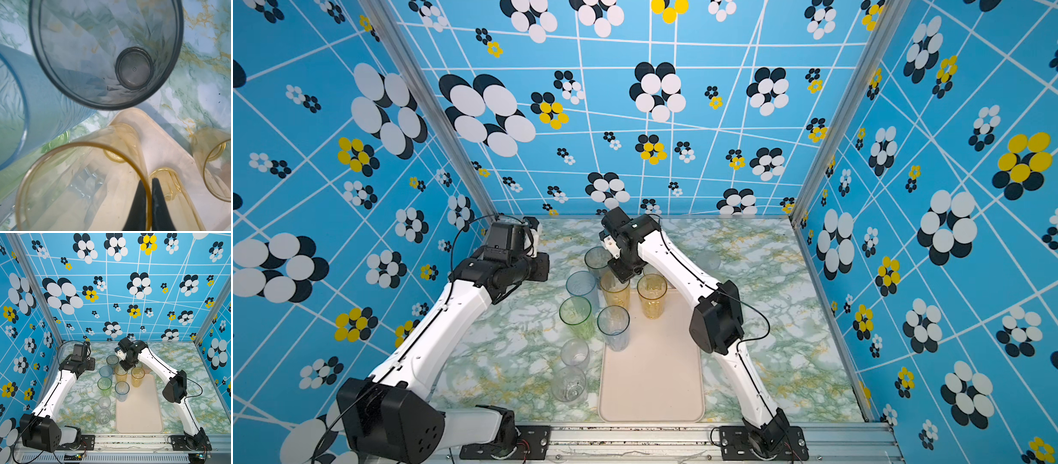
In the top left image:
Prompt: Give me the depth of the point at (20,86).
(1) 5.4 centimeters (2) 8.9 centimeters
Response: (2)

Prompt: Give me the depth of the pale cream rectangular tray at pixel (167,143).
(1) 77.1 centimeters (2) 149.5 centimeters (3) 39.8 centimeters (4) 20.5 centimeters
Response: (4)

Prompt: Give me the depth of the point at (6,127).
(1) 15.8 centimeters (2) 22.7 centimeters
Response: (1)

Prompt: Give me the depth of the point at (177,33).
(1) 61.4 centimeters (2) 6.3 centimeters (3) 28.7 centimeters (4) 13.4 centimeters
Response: (2)

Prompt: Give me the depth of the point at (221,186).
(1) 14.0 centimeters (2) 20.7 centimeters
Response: (1)

